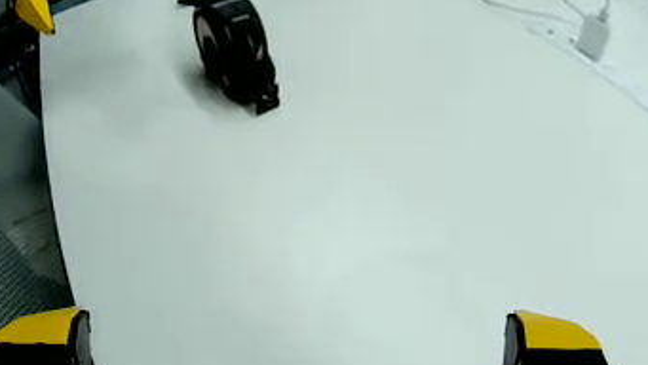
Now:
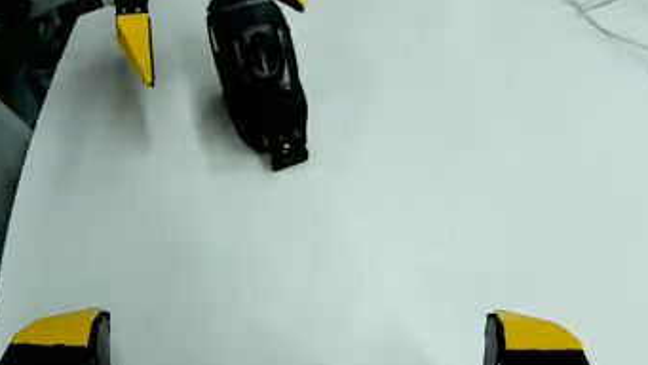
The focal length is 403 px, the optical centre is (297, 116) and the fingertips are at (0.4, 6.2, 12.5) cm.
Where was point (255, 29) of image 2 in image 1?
[240, 17]
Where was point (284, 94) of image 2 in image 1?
[259, 62]
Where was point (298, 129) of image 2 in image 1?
[271, 85]
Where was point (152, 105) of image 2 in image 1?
[145, 83]
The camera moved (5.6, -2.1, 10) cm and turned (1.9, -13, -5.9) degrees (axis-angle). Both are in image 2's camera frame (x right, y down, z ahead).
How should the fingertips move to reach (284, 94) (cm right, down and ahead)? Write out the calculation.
In image 1: (259, 62)
Lens distortion: small
With the camera's turn undone = (259, 62) rotated by (-1.9, 13, 5.9) degrees = (356, 76)
Parallax in x = 356 − 284 = 72 px
Pixels from centre = 356 − 297 = 59 px
Depth = (focal length × move right − pixels from centre × move ahead) ÷ parallax = (403 × 5.6 − 59 × 10) ÷ 72 = (2256.8 − 590) ÷ 72 = 1666.8 ÷ 72 = 23.1 cm
Right of the camera = (x − centre x) × depth ÷ focal length = (284 − 297) × 23.1 ÷ 403 = -0.7 cm
Down from the camera = (y − centre y) × depth ÷ focal length = (94 − 116) × 23.1 ÷ 403 = -1.3 cm
Offset = (right, down, depth) − fingertips = (-0.7, -1.3, 23.1) − (0.4, 6.2, 12.5) = (-1.1, -7.5, 10.6) cm
Is that point where the fingertips would close? no
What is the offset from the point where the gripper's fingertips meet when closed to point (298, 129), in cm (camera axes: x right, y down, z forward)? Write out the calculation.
In image 1: (271, 85)
Lens distortion: small
With the camera's turn undone = (271, 85) rotated by (-1.9, 13, 5.9) degrees = (366, 100)
Parallax in x = 366 − 298 = 68 px
Pixels from centre = 366 − 297 = 69 px
Depth = (focal length × move right − pixels from centre × move ahead) ÷ parallax = (403 × 5.6 − 69 × 10) ÷ 68 = (2256.8 − 690) ÷ 68 = 1566.8 ÷ 68 = 23.0 cm
Right of the camera = (x − centre x) × depth ÷ focal length = (298 − 297) × 23.0 ÷ 403 = 0.1 cm
Down from the camera = (y − centre y) × depth ÷ focal length = (129 − 116) × 23.0 ÷ 403 = 0.7 cm
Offset = (right, down, depth) − fingertips = (0.1, 0.7, 23.0) − (0.4, 6.2, 12.5) = (-0.3, -5.5, 10.5) cm
Is that point where the fingertips would close? no
